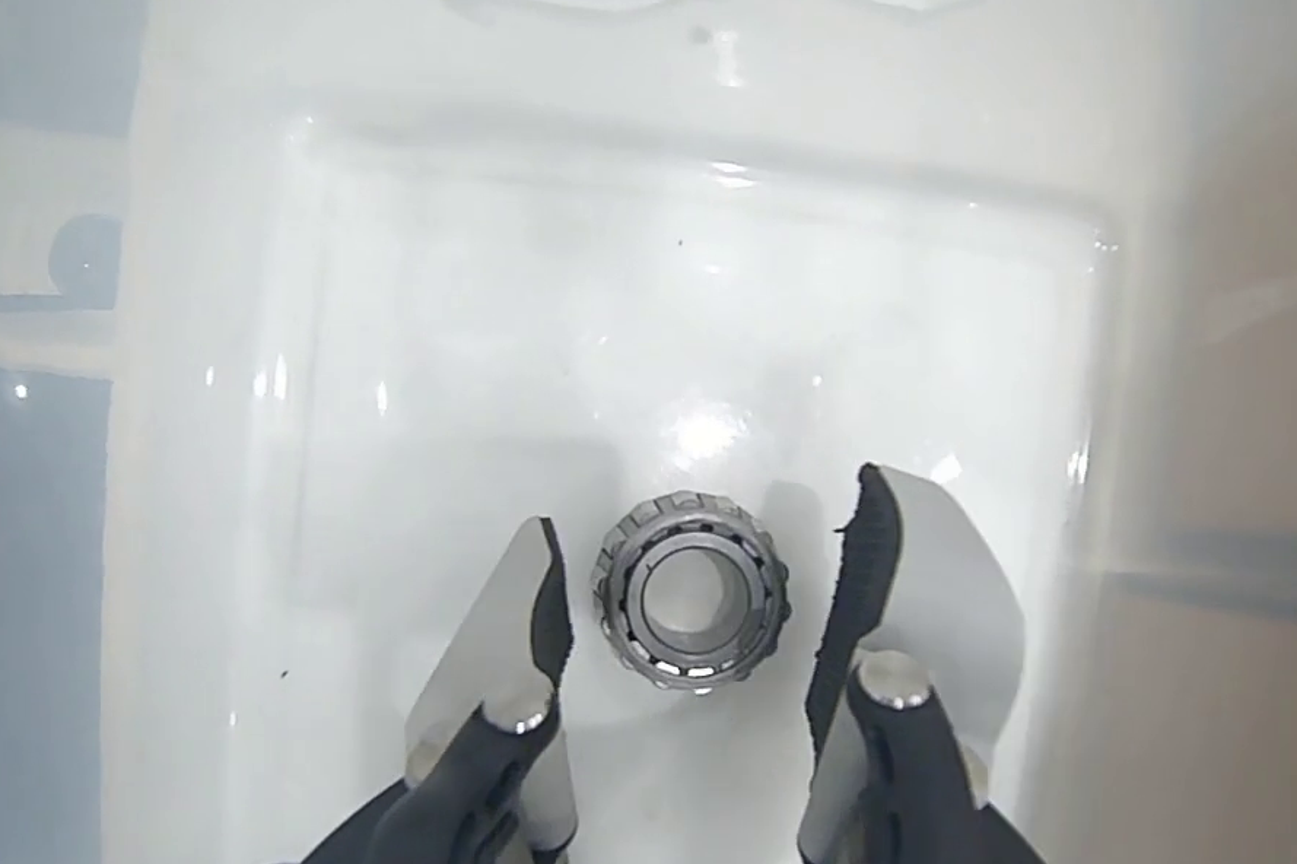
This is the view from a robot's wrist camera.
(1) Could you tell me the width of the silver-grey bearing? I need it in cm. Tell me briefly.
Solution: About 3.9 centimetres across.
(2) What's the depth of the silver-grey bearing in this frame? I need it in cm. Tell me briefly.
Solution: Somewhere near 13.9 centimetres.
